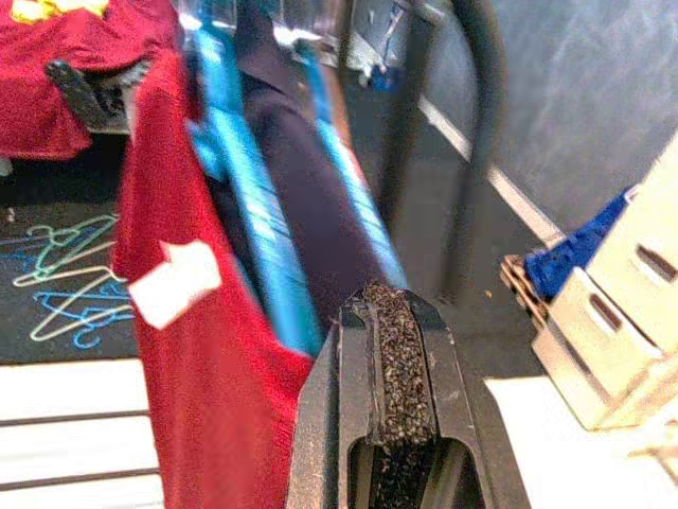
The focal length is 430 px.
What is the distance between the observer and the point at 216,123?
0.176 meters

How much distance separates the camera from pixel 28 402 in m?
0.859

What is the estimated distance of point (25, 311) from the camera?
3.323 ft

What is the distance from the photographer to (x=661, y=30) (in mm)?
1181

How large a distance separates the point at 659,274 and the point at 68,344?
1244 millimetres

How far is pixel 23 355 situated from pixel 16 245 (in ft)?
1.289

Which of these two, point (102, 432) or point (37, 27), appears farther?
point (37, 27)

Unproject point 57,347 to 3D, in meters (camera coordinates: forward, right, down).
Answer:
(0.952, -0.622, 0.217)

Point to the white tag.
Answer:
(176, 282)

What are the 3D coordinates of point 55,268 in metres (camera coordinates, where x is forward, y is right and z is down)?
(1.124, -0.740, 0.052)

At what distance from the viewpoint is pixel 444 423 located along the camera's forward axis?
6.5 cm

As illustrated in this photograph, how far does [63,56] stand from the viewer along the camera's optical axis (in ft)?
3.666

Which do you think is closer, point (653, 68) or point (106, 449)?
point (106, 449)

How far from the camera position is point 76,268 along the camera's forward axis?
113.4 cm

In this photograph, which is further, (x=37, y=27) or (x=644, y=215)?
(x=37, y=27)

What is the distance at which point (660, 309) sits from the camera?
83.7 cm

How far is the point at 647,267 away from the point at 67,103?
1.385m
